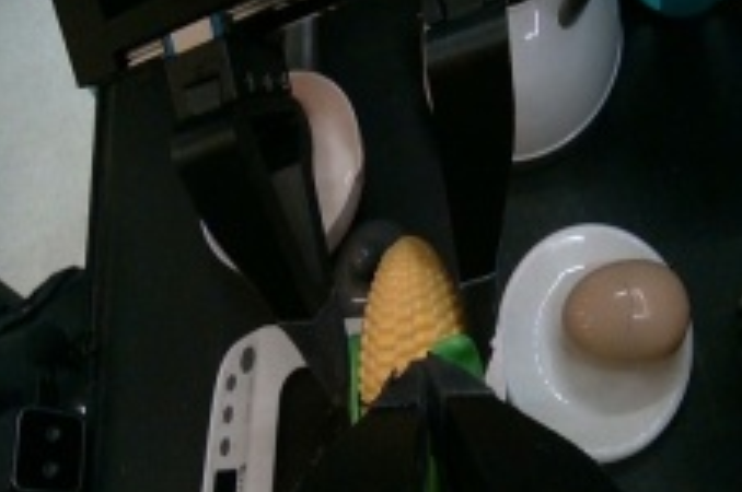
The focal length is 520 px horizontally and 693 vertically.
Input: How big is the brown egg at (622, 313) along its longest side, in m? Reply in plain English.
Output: It measures roughly 0.054 m.
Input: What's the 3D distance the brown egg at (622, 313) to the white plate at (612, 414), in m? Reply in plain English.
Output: Around 0.041 m, point to point.
